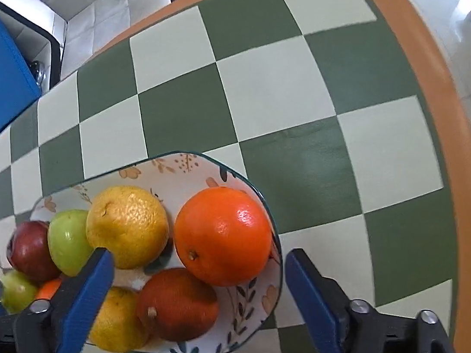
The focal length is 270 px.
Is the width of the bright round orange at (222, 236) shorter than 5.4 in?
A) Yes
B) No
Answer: A)
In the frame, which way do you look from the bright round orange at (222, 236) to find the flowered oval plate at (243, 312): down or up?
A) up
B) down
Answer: B)
